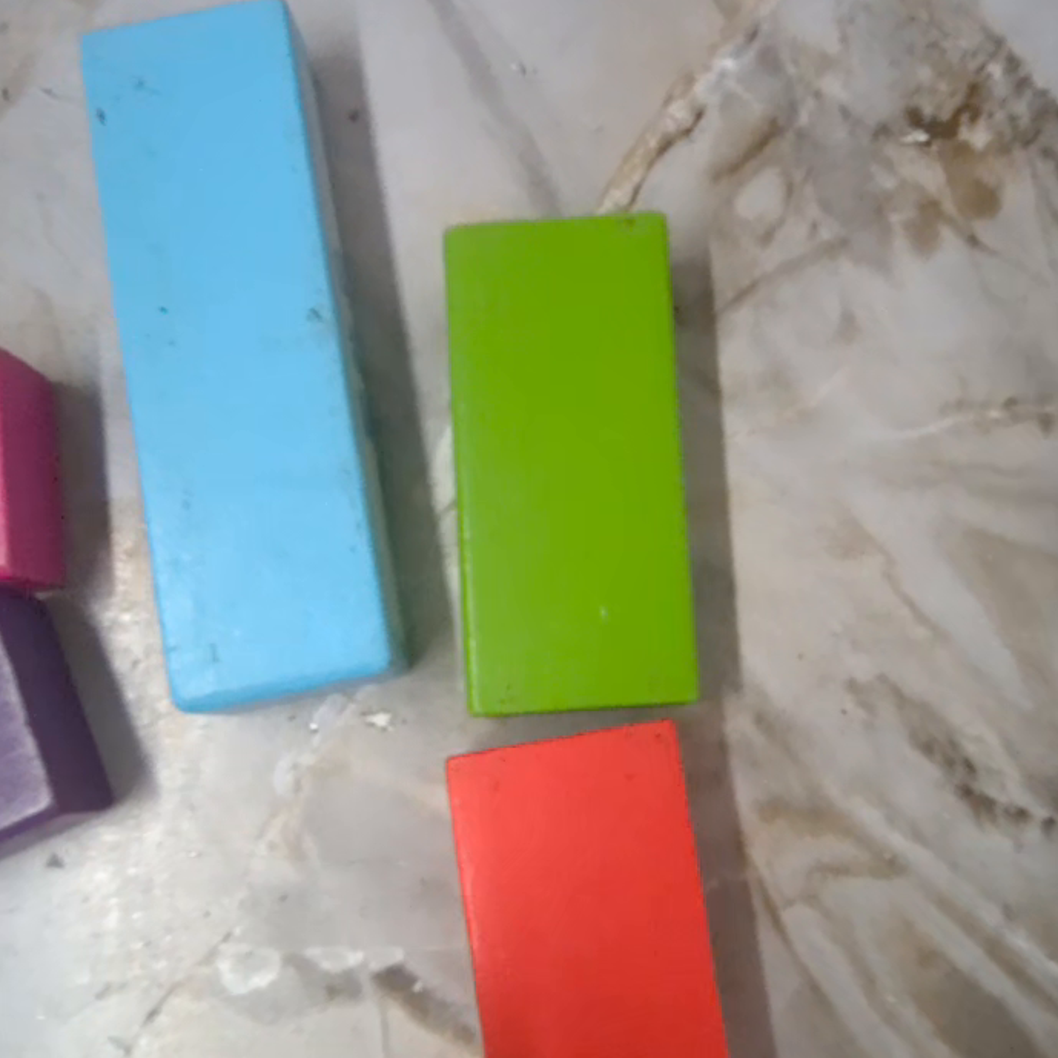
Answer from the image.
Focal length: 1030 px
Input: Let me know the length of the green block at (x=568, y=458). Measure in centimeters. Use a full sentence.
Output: The estimated length of the green block at (x=568, y=458) is 5.9 centimeters.
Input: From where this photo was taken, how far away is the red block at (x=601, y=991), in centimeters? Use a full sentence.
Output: The range from the camera to the red block at (x=601, y=991) is 12.6 centimeters.
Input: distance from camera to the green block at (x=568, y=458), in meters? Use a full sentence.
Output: The z-distance from the camera to the green block at (x=568, y=458) is 0.131 meters.
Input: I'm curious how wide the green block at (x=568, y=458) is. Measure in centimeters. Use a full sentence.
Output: The green block at (x=568, y=458) measures 2.9 centimeters across.
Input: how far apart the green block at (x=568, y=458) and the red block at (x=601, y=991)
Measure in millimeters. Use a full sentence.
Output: Taking depth into account, the green block at (x=568, y=458) and the red block at (x=601, y=991) are 62 millimeters apart.
